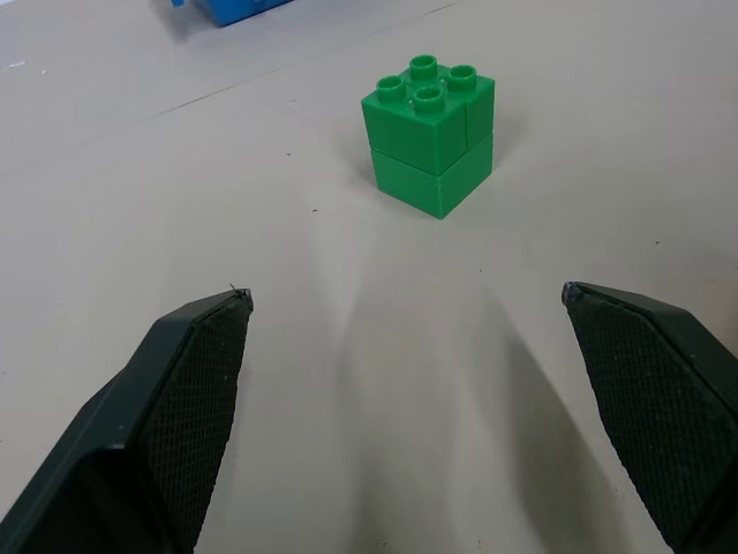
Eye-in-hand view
(1) How far is the spot at (235,299) from me, looking through this camera?
Solution: ~0.094 metres
(2) Which one's nearer, the spot at (683,425) or the spot at (317,434)?
Solution: the spot at (683,425)
(3) Are the camera and the spot at (441,387) less than 0.089 metres apart?
Solution: no
(4) What's the range from the camera to the spot at (338,368)?
Solution: ~0.125 metres
(5) What is the distance between the spot at (338,368) and the spot at (317,434), measured point to point?
Solution: ~0.019 metres
(6) How far is it from the spot at (299,214) over to the spot at (299,182)?
Solution: ~0.019 metres
(7) How long would a straight line from the spot at (683,425) to the spot at (441,387) be?
Solution: ~0.059 metres
(8) Camera-to-spot at (299,214) range?
Solution: ~0.173 metres
